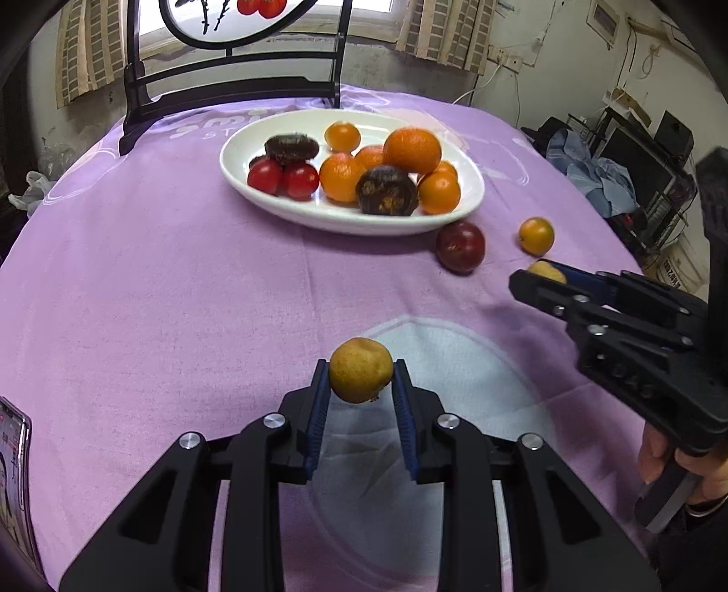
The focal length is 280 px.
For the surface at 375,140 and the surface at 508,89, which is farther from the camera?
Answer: The surface at 508,89.
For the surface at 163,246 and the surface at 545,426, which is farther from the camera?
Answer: The surface at 163,246.
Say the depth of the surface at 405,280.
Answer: 19.1 cm.
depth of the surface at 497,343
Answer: 17.2 cm.
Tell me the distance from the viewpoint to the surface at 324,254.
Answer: 19.2 cm.
